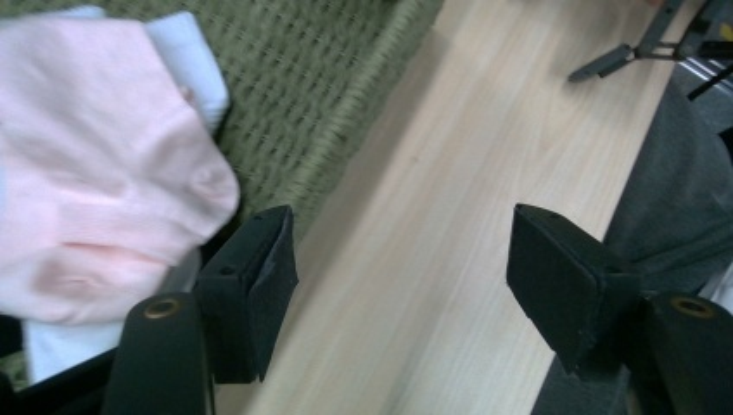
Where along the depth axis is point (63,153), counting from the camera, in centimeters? 17 cm.
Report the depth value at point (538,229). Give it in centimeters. 9 cm.
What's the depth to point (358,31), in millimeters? 255 mm.
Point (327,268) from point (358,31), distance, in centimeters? 16 cm.
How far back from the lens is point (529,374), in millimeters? 251 mm.
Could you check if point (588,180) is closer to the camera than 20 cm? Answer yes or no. No.
